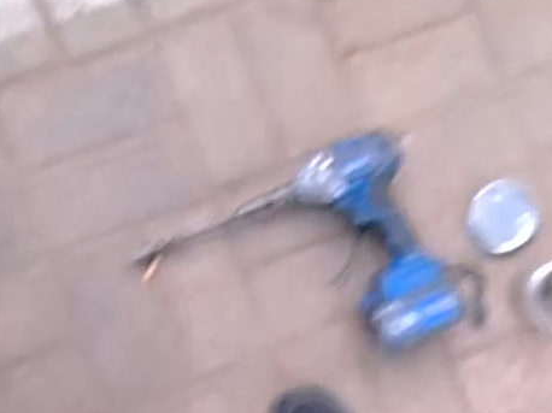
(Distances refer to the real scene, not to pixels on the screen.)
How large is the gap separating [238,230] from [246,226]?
0.035 feet

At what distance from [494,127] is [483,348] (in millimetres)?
276

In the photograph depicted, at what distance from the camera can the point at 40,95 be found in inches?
34.43

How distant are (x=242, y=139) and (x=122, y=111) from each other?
14.5cm

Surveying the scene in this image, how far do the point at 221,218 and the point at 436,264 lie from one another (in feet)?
0.843

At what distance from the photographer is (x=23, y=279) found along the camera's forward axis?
2.875 ft

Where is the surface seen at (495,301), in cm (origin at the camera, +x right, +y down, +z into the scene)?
(27.0, 11.7, 95.5)

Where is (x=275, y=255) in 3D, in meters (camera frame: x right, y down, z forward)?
(-0.001, 0.058, 0.919)

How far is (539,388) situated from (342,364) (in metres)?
0.249

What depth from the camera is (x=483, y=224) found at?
3.058 ft

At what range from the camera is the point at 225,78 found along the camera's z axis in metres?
0.920

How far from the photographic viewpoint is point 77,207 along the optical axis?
35.36 inches

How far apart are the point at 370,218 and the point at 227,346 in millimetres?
226

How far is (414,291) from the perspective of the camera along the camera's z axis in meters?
0.878

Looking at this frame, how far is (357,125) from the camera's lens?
940 mm

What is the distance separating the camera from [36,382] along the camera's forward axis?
876mm

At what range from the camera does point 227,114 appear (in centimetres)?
92.6

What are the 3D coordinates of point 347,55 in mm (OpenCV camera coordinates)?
(86, -182, 931)
